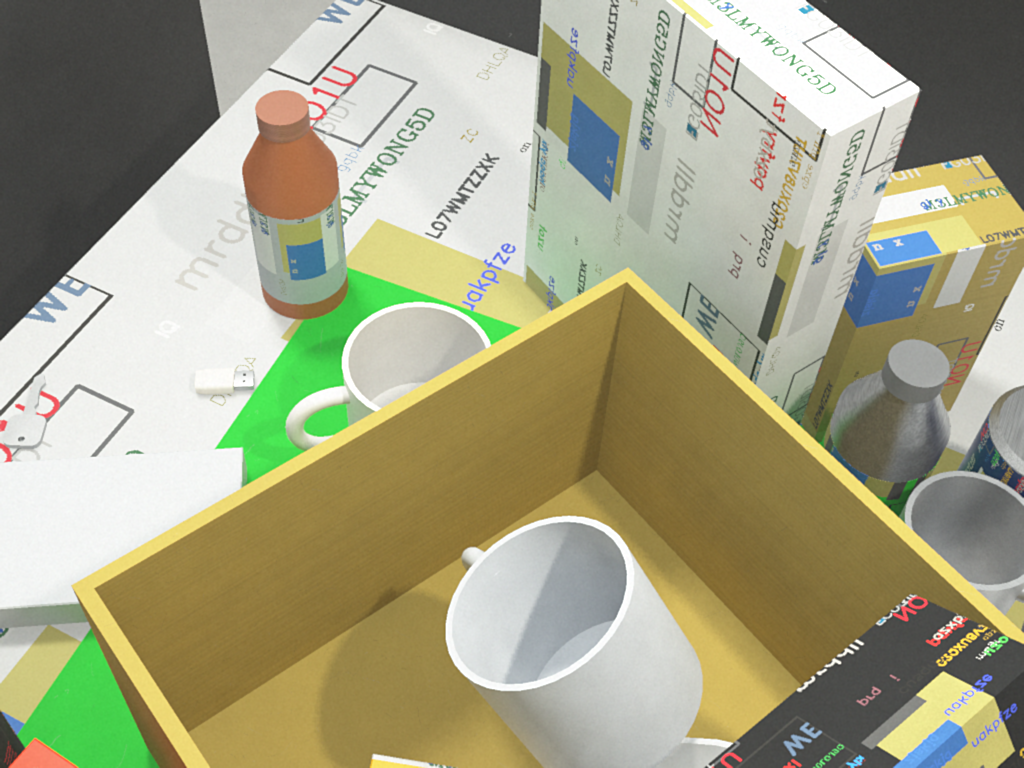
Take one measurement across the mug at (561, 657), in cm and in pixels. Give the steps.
Real size ≈ 8.6 cm
Endpoints: (489, 704), (657, 595)
Size in pixels = sqrt((657 - 489)^2 + (704 - 595)^2) = 200 px
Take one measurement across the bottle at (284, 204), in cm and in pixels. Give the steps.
Real size ≈ 5.4 cm
Endpoints: (248, 208), (340, 200)
Size in pixels = sqrt((340 - 248)^2 + (208 - 200)^2) = 92 px
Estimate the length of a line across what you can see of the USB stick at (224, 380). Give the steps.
Real size ≈ 3.5 cm
Endpoints: (195, 382), (254, 379)
Size in pixels = sqrt((254 - 195)^2 + (382 - 379)^2) = 59 px
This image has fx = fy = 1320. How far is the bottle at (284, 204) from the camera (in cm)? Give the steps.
Distance from the camera = focal length * real size / size in pixels = 1320 * 5.4 / 92 = 77.5 cm
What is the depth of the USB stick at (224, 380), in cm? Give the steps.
Distance from the camera = focal length * real size / size in pixels = 1320 * 3.5 / 59 = 78.3 cm
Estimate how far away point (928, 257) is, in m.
0.683
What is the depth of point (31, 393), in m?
0.802
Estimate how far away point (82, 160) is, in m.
1.110
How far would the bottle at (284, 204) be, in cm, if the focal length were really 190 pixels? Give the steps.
Distance from the camera = focal length * real size / size in pixels = 190 * 5.4 / 92 = 11.2 cm
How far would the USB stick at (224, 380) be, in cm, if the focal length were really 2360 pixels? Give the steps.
Distance from the camera = focal length * real size / size in pixels = 2360 * 3.5 / 59 = 140.0 cm
